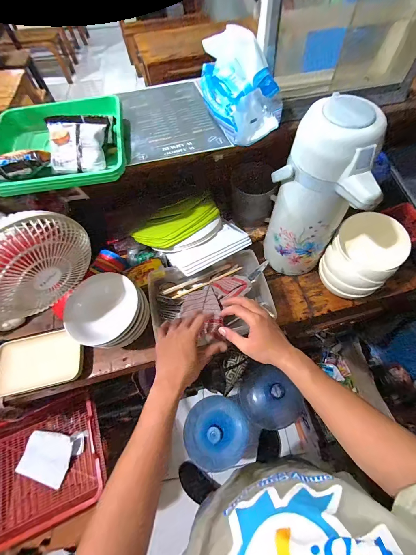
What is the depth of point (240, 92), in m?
0.414
